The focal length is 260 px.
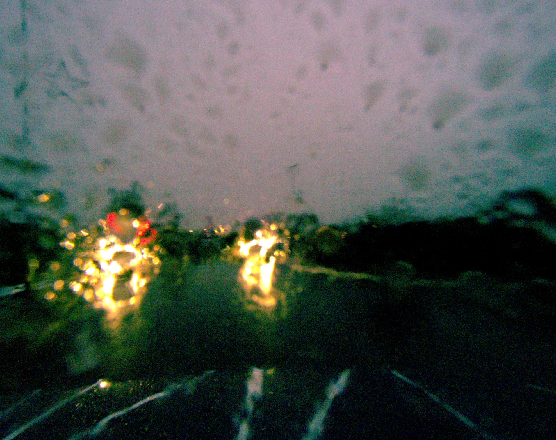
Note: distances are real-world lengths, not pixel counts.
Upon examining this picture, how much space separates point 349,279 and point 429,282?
2.11m

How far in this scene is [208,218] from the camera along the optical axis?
5126cm

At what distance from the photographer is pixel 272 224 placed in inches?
1690

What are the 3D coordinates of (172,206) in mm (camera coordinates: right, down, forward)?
(-11198, -1449, 27368)

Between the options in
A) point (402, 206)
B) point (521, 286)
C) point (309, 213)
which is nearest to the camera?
point (521, 286)

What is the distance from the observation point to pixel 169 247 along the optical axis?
86.5 feet

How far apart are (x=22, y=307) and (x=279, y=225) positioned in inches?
1476

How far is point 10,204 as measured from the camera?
6354mm

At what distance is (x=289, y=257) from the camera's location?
19498 mm

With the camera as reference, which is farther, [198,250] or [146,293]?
[198,250]

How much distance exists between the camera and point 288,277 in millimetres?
9966

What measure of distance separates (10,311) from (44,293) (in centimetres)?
238

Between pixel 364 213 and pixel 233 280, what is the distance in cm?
538

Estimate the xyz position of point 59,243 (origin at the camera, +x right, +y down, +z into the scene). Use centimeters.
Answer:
(-891, 91, 1010)

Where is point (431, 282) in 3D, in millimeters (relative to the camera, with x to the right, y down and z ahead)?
(4258, 1750, 7640)

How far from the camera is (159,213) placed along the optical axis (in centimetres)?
2657

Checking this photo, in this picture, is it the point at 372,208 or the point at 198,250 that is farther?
the point at 198,250

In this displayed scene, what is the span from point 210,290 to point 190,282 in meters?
2.05

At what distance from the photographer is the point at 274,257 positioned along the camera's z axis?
55.7 feet

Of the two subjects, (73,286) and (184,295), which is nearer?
(184,295)

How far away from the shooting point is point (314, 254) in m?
12.8

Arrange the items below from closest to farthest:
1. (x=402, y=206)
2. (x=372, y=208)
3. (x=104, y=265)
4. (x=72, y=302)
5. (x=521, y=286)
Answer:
(x=72, y=302) < (x=521, y=286) < (x=402, y=206) < (x=372, y=208) < (x=104, y=265)

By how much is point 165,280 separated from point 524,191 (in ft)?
315
